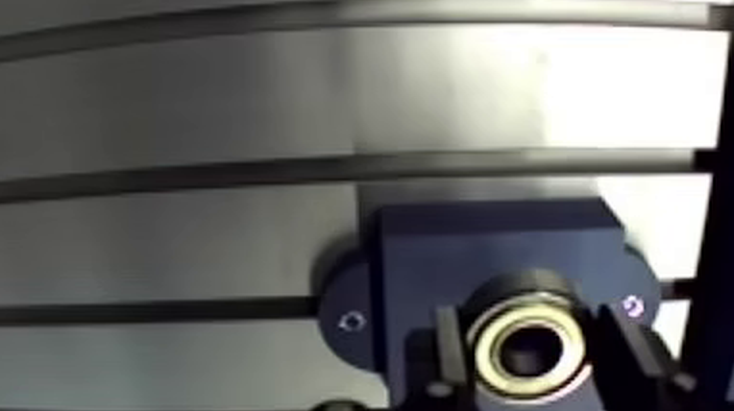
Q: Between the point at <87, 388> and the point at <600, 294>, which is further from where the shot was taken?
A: point at <87, 388>
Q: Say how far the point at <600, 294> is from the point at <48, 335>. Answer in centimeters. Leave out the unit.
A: 20.0
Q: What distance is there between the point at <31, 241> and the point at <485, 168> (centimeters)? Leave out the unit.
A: 16.0
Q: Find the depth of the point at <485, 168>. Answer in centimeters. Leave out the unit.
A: 24.0
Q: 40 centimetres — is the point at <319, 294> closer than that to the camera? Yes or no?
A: yes
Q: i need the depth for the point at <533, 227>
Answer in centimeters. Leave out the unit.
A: 21.9
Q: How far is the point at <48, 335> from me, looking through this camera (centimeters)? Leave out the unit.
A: 26.0
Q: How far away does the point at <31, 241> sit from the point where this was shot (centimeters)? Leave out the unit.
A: 24.4
